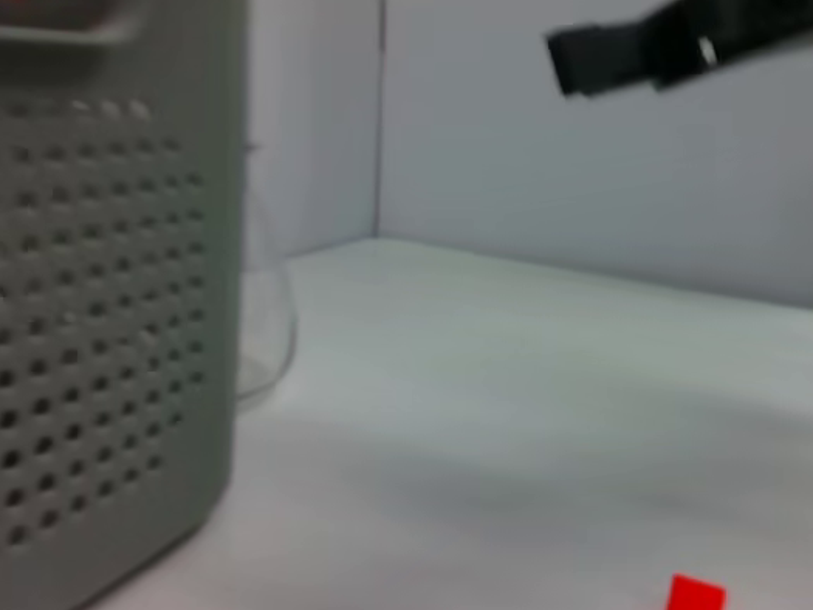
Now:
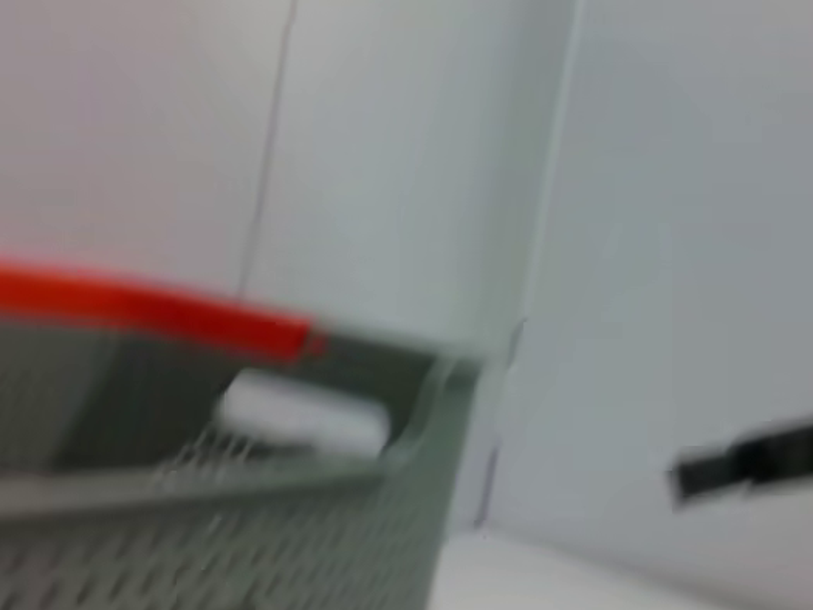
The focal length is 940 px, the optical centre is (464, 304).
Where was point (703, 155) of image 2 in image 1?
out of view
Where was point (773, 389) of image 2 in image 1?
hidden
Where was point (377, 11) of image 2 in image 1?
out of view
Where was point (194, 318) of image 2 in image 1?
out of view
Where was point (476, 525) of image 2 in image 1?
[369, 237]
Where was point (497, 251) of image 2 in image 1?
out of view
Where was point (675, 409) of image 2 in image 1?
hidden
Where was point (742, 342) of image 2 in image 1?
out of view
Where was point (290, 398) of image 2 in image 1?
hidden
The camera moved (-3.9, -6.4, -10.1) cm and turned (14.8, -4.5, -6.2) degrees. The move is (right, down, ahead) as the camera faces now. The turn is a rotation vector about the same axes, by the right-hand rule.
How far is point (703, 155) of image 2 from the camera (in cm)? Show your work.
Match in image 1: out of view, so can't triangulate
Estimated depth ≈ 87.9 cm
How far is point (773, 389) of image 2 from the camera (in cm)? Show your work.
Match in image 1: hidden, so can't triangulate
Estimated depth ≈ 84.3 cm
